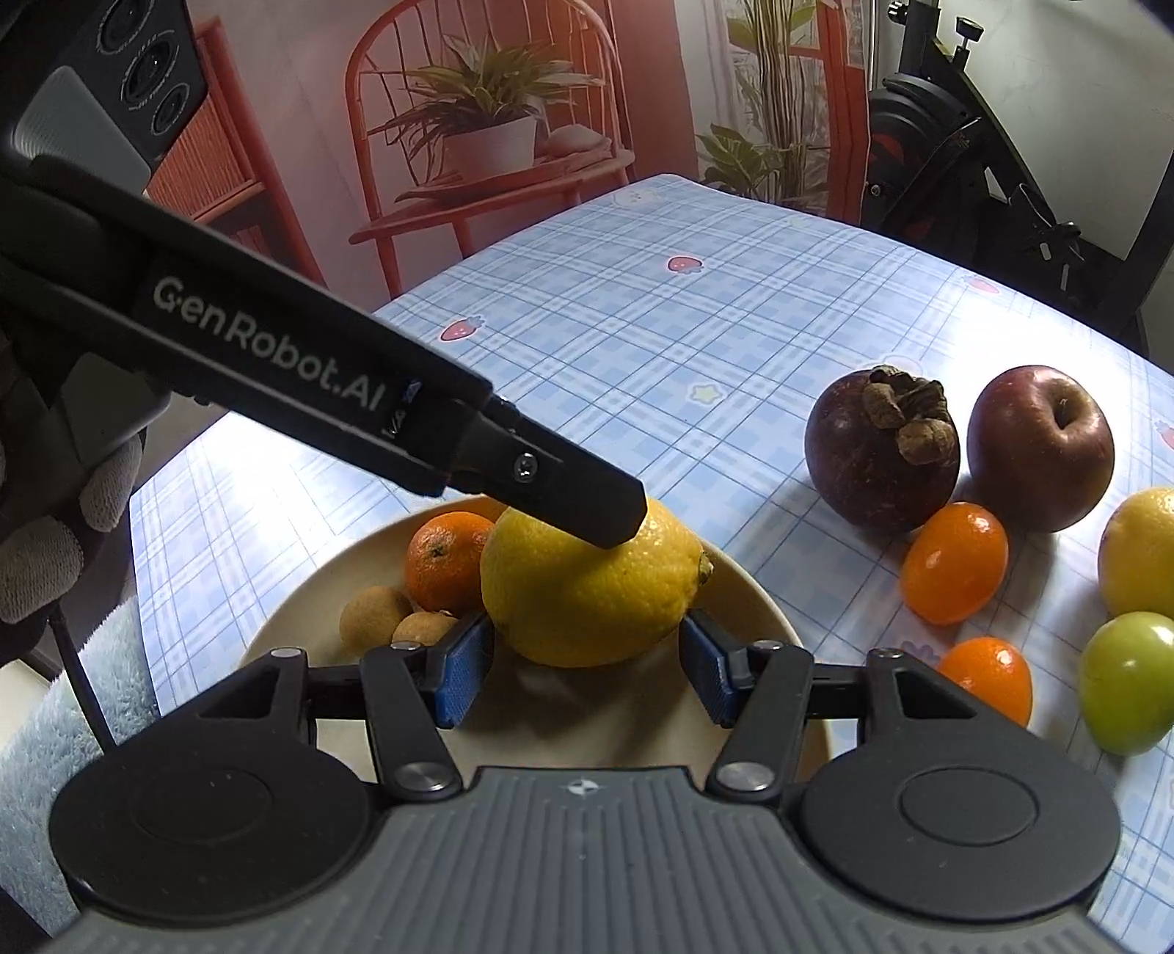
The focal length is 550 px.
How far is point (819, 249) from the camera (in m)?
0.353
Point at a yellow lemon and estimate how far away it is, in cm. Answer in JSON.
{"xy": [572, 604], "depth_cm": 12.5}
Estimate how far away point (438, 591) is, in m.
0.172
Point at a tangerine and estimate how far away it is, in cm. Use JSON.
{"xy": [955, 564], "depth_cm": 14.3}
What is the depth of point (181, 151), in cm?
52.6
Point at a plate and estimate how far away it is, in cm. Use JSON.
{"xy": [633, 713], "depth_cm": 15.9}
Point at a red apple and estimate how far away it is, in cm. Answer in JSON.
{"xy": [1037, 439], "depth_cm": 14.1}
